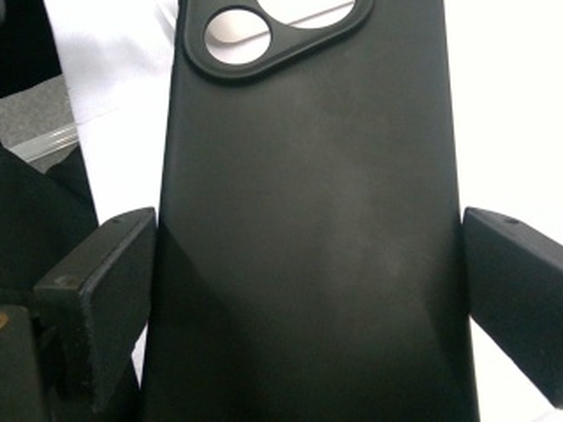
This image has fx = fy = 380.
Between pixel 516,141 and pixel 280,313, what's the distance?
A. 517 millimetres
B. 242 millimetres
B.
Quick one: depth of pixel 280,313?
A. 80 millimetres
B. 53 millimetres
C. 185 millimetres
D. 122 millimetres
A.
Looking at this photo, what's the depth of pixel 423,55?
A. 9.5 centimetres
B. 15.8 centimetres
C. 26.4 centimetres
A.
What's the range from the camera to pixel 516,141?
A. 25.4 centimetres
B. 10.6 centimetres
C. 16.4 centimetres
A.
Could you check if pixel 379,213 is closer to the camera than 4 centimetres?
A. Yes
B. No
B.
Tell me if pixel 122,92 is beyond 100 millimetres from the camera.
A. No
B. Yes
B.
